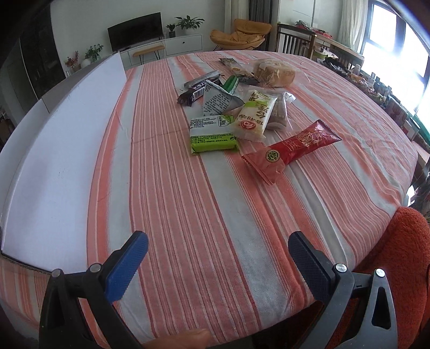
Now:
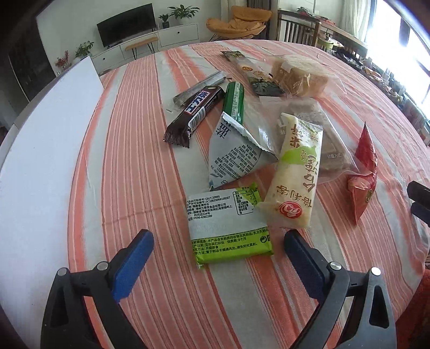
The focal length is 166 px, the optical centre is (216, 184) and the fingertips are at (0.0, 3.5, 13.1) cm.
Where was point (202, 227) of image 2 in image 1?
[197, 131]
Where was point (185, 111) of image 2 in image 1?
[191, 88]
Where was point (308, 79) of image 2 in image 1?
[277, 73]
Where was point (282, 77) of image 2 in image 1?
[260, 73]
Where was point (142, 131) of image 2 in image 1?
[162, 100]
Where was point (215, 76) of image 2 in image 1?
[213, 73]
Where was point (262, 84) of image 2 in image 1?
[244, 77]
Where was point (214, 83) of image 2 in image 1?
[212, 76]
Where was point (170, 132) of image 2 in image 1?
[181, 97]
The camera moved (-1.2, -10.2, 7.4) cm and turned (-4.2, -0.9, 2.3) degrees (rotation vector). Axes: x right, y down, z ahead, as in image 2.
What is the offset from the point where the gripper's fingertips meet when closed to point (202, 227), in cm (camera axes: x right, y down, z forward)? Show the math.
Same point in image 1: (197, 131)
Lens distortion: small
Without the rotation = (197, 131) rotated by (4.2, 0.9, -2.3) degrees = (197, 118)
Parallax in y = 118 − 227 = -109 px
Pixels from centre = 118 − 184 = -66 px
Depth = (focal length × move down − pixels from centre × move ahead) ÷ parallax = (166 × (-10.2) − (-66) × 7.4) ÷ (-109) = (-1693.2 − (-488.4)) ÷ (-109) = -1204.8 ÷ (-109) = 11.1 cm
Right of the camera = (x − centre x) × depth ÷ focal length = (202 − 216) × 11.1 ÷ 166 = -0.9 cm
Down from the camera = (y − centre y) × depth ÷ focal length = (227 − 184) × 11.1 ÷ 166 = 2.9 cm
Offset = (right, down, depth) − fingertips = (-0.9, 2.9, 11.1) − (0.0, 3.5, 13.1) = (-0.9, -0.6, -2.0) cm
Would the fingertips close on that exact spot? maybe
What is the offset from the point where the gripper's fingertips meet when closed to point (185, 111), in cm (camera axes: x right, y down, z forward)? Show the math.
Same point in image 1: (191, 88)
Lens distortion: too large to triangulate
Depth by eye ≈ 15.8 cm
Right of the camera ≈ -3.3 cm
Down from the camera ≈ -7.6 cm
Offset = (right, down, depth) − fingertips = (-3.3, -7.6, 15.8) − (0.0, 3.5, 13.1) = (-3.3, -11.1, 2.7) cm
Would the fingertips close on that exact spot? no
